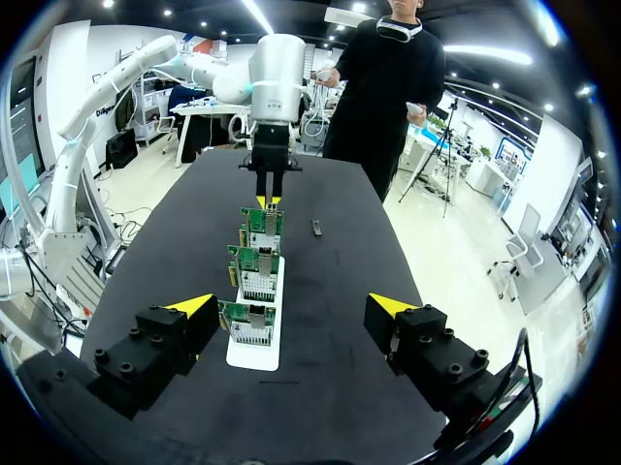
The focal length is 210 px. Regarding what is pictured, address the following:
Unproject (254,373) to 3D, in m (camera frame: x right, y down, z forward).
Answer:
(-0.066, 0.219, 0.242)

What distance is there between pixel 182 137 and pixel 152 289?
7.804 feet

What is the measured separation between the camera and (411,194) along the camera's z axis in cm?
239.5

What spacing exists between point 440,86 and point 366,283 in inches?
37.53

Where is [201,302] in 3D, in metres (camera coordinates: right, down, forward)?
(-0.054, 0.042, 0.098)

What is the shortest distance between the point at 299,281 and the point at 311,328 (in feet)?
0.322

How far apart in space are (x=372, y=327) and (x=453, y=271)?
1.979 metres

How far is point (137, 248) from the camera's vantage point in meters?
0.372

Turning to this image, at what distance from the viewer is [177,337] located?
0.064 m

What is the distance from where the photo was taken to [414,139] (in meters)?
2.015

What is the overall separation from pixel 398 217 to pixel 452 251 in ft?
2.347

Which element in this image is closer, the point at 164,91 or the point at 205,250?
the point at 205,250

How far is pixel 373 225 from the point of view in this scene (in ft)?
1.737

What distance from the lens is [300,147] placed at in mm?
2678

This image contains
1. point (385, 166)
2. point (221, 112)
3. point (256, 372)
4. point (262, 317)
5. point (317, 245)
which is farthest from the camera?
point (221, 112)

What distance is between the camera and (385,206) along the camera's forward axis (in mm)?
2076

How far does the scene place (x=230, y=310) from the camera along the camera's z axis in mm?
188

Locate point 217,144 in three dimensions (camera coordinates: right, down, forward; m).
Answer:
(-1.006, -1.013, 2.264)

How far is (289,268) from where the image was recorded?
1.310 feet

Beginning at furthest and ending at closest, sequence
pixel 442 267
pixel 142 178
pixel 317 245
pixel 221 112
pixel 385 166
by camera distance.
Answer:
pixel 142 178 → pixel 221 112 → pixel 442 267 → pixel 385 166 → pixel 317 245

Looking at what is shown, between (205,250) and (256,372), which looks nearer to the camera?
(256,372)

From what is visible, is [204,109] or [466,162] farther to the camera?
[466,162]

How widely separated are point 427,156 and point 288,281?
2.524 m
